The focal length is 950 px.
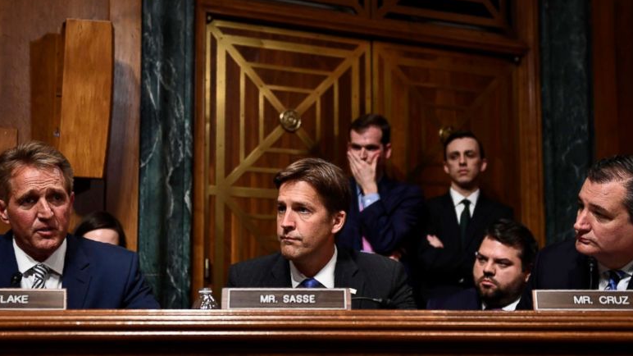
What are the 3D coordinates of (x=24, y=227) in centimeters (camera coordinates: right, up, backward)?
(-85, -14, -275)

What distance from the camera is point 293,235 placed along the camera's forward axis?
296 centimetres

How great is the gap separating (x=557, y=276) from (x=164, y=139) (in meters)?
2.29

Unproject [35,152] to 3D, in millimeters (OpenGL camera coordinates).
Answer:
(-833, 77, -2826)

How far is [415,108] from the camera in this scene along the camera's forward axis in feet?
17.4

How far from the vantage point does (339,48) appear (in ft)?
17.0

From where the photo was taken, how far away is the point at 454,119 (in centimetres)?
540

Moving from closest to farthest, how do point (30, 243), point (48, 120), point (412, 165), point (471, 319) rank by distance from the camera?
1. point (471, 319)
2. point (30, 243)
3. point (48, 120)
4. point (412, 165)

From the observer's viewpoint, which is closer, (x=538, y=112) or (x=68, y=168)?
(x=68, y=168)

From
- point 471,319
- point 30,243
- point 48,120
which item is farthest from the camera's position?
point 48,120

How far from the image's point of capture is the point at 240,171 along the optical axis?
15.9 ft

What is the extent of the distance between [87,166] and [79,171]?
0.04 metres

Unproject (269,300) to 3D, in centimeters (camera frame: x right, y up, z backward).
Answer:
(-10, -26, -203)

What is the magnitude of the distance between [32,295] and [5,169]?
0.93m

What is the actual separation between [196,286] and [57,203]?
186 cm

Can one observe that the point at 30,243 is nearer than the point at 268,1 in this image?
Yes

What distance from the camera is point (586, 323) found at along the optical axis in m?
1.68

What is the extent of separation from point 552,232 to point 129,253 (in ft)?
10.2

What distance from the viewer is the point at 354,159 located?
14.7ft

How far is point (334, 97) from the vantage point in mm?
5141

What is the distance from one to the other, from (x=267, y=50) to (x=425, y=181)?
1.13 meters

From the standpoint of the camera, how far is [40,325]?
1.61m

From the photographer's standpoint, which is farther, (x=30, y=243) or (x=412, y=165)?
(x=412, y=165)
